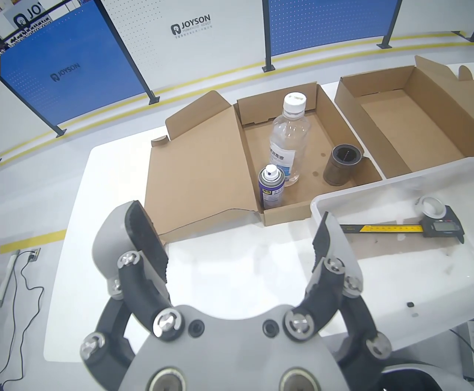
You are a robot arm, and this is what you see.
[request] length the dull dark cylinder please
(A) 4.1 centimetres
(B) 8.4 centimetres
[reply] B
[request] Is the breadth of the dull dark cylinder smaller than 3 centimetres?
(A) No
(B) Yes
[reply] A
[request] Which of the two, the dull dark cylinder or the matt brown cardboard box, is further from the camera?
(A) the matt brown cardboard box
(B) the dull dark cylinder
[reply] A
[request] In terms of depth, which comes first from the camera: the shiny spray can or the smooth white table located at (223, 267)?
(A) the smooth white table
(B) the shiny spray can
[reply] B
